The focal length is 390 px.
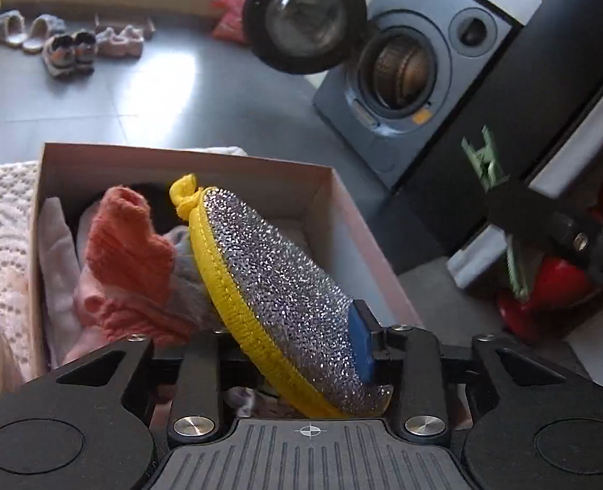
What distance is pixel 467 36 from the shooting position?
1.079 meters

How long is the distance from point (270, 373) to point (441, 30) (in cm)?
139.0

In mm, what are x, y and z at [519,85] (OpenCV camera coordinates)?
(662, -473, 984)

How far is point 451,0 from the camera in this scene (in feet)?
3.546

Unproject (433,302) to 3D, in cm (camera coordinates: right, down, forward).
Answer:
(40.5, 18.0, 115.6)

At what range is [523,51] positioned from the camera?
0.948 meters

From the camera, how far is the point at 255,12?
1.266m

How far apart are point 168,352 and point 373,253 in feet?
0.666

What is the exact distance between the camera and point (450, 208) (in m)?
1.273

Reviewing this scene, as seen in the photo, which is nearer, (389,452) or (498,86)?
(389,452)

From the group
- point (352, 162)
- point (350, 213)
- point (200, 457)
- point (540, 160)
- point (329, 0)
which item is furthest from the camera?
point (352, 162)

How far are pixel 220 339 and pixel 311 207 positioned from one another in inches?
8.50

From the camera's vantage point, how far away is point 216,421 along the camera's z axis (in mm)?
64

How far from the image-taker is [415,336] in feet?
0.323

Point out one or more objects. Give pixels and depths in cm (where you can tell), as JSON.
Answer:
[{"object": "cardboard box", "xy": [182, 171]}, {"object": "washing machine", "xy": [418, 71], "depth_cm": 132.2}]

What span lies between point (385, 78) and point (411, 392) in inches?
61.69

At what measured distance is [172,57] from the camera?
1453 mm

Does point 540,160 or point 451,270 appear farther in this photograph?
point 451,270
